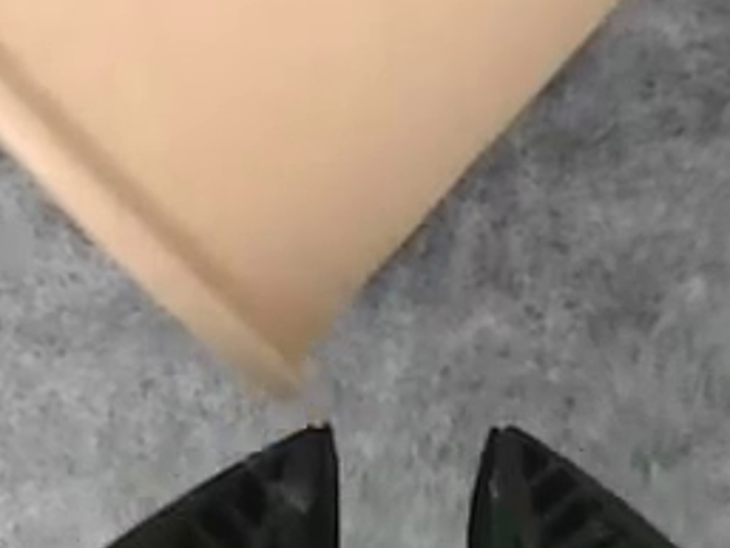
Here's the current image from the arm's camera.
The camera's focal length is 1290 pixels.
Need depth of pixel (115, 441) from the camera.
approximately 157 mm
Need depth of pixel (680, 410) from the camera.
approximately 152 mm
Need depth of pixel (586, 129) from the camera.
approximately 153 mm
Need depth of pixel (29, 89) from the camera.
approximately 95 mm
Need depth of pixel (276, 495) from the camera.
approximately 116 mm
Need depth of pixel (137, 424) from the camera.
approximately 157 mm
